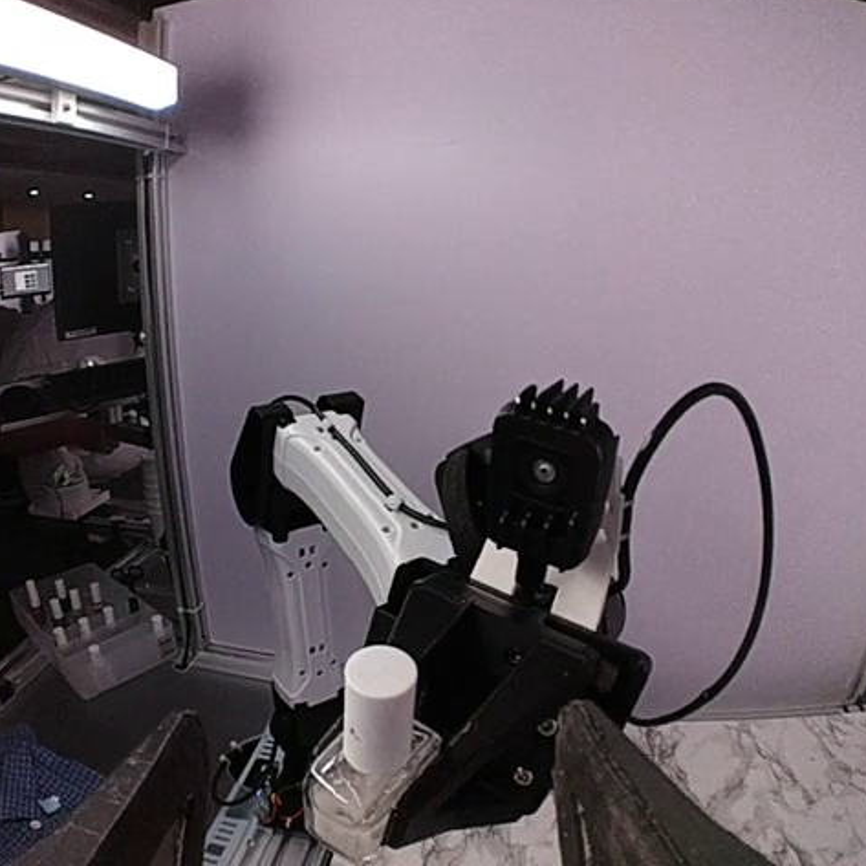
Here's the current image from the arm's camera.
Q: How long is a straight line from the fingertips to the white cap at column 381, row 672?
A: 3.4 cm
